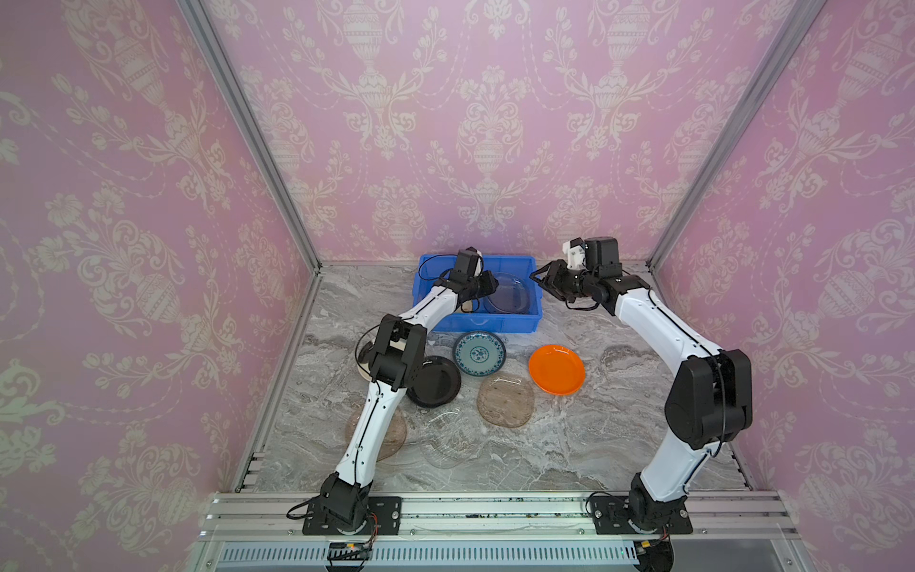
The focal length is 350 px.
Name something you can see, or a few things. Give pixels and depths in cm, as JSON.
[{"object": "black round plate", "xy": [428, 381], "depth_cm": 93.7}]
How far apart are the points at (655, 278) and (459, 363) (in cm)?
79.0
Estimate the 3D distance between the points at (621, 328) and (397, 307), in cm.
69.1
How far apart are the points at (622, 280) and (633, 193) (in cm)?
51.8
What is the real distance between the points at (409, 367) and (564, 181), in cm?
70.5
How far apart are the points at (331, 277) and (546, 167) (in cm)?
77.8
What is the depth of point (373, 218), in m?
1.132
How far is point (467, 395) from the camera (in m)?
0.930
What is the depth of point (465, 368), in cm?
97.3
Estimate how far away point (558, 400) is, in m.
0.923
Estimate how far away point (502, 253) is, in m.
1.252
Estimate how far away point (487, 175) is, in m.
1.008
